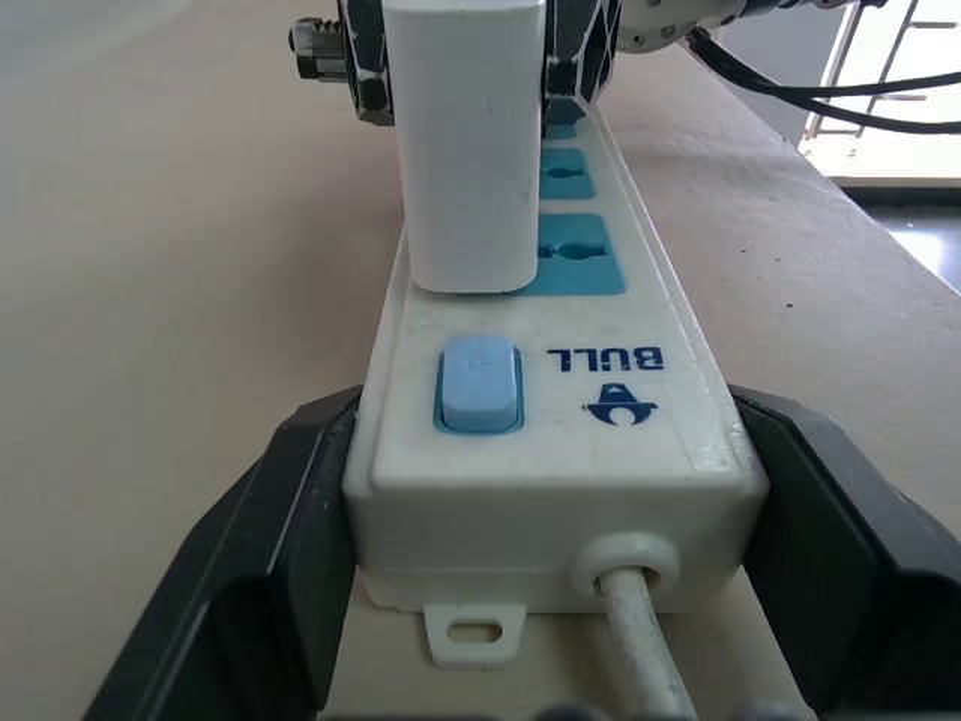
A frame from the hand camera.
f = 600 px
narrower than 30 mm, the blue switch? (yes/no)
yes

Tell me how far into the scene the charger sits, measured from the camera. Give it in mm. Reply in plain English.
Around 87 mm.

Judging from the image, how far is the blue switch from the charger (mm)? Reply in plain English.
My estimate is 36 mm.

